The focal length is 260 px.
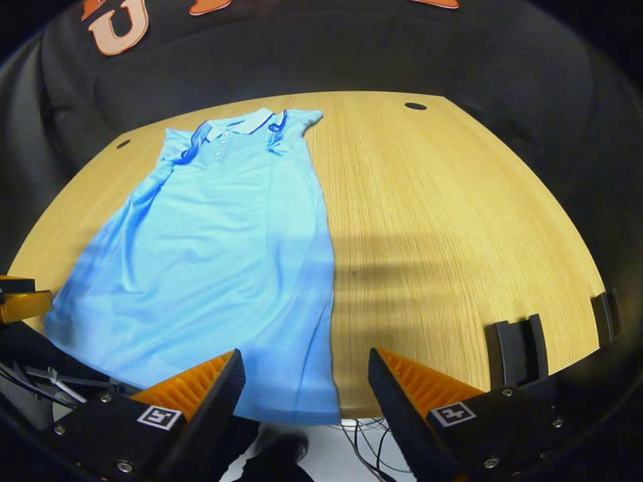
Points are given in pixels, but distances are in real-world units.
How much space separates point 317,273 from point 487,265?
6.43 inches

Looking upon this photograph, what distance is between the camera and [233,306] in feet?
0.626

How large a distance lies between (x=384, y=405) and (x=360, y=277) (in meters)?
0.122

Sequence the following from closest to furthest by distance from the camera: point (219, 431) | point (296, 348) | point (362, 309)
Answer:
point (219, 431) → point (296, 348) → point (362, 309)

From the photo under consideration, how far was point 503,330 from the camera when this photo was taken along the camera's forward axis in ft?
0.491

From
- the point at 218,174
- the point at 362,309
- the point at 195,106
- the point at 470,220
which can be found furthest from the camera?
the point at 195,106

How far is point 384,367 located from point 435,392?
3.8cm

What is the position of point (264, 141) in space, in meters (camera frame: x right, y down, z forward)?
(-0.090, -0.185, 0.381)

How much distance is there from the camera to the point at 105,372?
0.135 metres

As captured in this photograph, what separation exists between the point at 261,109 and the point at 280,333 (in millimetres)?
506

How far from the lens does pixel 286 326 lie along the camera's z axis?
17.8cm

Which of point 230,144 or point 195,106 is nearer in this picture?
point 230,144

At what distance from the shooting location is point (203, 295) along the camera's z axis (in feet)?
0.649

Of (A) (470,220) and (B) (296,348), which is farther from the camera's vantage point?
(A) (470,220)

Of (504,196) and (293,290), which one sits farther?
(504,196)

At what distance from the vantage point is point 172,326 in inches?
6.94

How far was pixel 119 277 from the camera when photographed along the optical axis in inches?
8.20

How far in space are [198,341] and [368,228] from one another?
0.191 metres

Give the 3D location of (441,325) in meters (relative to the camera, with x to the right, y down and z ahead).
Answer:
(0.096, 0.074, 0.175)

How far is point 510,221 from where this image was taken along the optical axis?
24.0 centimetres

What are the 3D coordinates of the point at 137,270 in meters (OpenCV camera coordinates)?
(-0.194, 0.035, 0.217)

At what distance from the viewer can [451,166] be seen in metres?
0.312

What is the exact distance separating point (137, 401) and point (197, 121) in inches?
26.45
